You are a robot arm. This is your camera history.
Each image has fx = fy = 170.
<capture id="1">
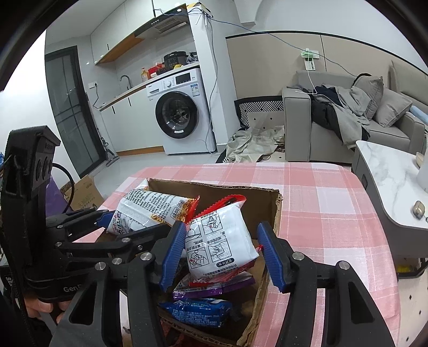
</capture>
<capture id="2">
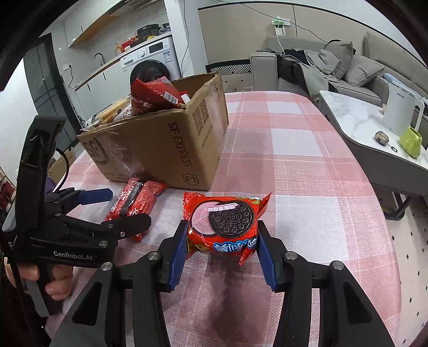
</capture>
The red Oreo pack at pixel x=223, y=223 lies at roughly eleven centimetres from the camera.
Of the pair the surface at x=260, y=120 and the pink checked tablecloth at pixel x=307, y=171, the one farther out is the surface at x=260, y=120.
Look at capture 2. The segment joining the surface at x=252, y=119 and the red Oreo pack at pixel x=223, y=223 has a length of thirty-one centimetres.
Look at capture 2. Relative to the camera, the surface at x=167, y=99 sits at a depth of fourteen centimetres.
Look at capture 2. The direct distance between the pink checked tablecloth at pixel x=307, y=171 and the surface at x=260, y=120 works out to eighteen centimetres.
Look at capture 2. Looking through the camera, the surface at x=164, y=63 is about one hundred forty-seven centimetres away.
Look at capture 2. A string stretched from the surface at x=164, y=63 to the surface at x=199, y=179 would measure two hundred three centimetres.
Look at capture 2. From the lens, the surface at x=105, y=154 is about twenty-two centimetres away.
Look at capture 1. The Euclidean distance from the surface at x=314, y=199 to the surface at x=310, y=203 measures two centimetres.
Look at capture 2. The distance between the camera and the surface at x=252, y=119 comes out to thirty-six centimetres.
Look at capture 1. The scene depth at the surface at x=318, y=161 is one hundred thirty-one centimetres.
